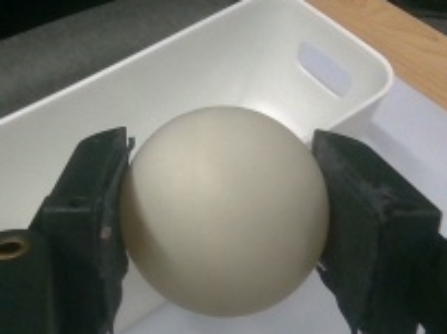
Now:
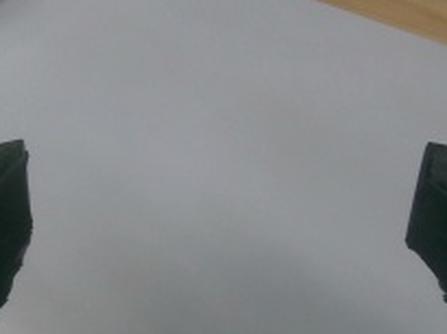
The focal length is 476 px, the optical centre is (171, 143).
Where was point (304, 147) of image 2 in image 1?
out of view
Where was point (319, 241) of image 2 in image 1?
out of view
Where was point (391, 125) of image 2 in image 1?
out of view
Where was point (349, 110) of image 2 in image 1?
out of view
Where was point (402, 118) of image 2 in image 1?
out of view
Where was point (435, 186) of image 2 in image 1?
on the gripper
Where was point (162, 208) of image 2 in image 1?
out of view
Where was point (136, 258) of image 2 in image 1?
out of view
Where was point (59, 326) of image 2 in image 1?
out of view
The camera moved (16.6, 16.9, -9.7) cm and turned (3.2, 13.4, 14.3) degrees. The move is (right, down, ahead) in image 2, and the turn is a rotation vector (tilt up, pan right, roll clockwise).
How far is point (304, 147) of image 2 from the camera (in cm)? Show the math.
Same point in image 1: out of view, so can't triangulate
Depth by eye ≈ 28.4 cm
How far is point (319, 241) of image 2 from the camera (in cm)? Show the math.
Same point in image 1: out of view, so can't triangulate
Depth by eye ≈ 24.2 cm
